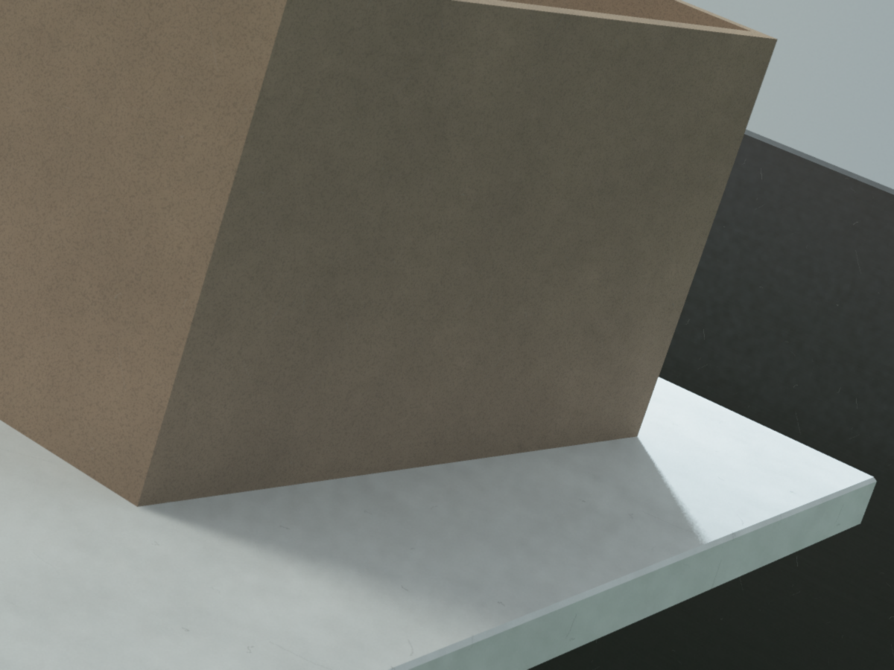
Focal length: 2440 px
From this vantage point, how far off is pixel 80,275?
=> 98.8 centimetres
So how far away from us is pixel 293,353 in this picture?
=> 101.4 centimetres
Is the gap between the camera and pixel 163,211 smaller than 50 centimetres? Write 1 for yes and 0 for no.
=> 0
